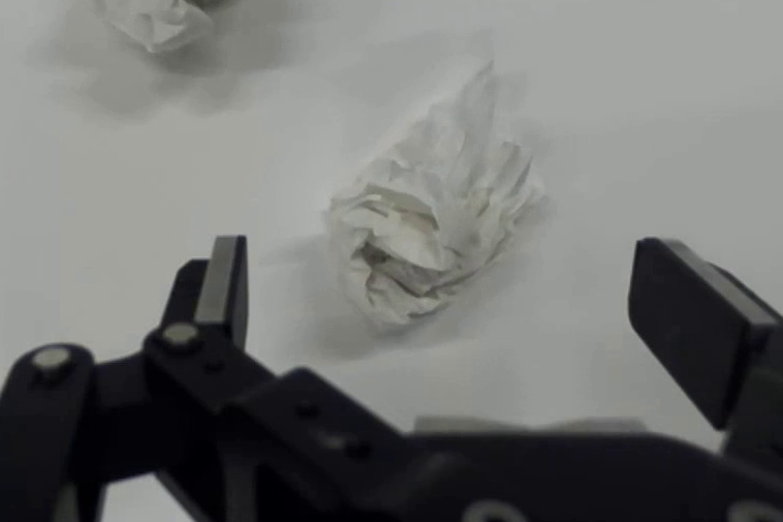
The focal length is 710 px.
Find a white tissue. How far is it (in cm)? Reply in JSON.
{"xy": [425, 215], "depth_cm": 17.7}
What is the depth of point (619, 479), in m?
0.080
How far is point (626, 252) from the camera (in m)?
0.221
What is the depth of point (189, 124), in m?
0.205
